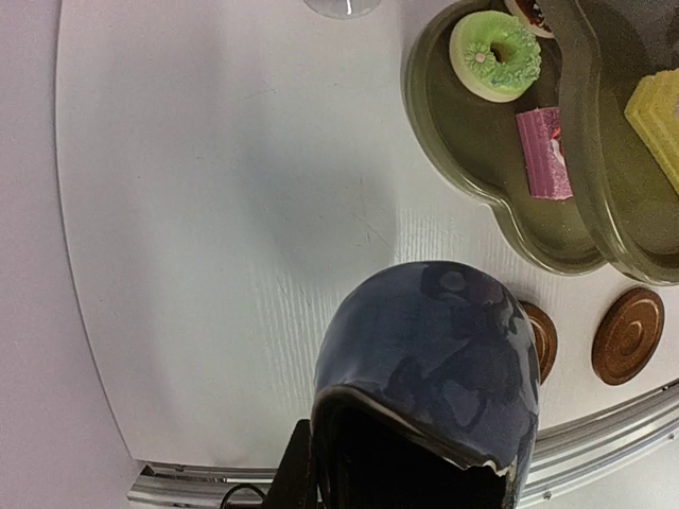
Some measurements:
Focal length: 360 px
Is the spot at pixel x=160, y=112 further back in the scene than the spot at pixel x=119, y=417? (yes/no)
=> no
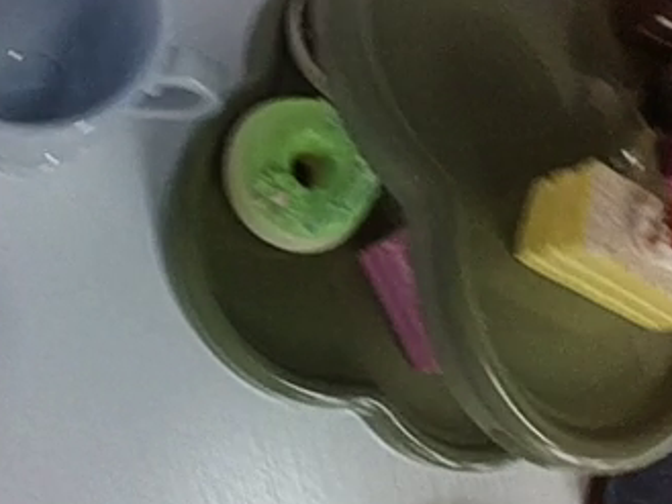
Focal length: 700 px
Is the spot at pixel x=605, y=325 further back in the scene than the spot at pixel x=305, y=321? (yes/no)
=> no
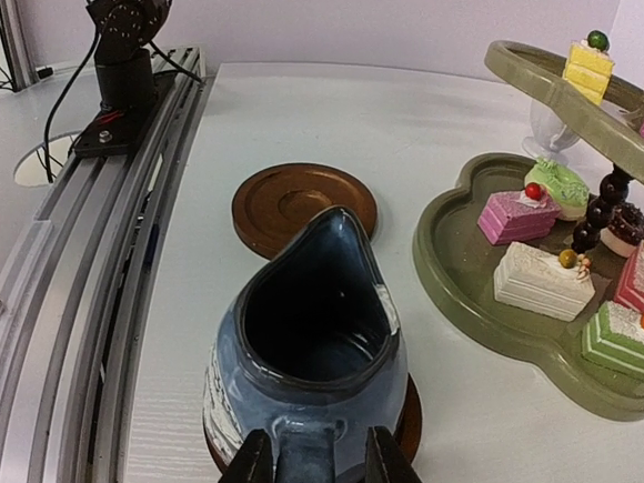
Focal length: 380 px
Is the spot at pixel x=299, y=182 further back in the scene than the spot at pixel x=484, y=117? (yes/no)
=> no
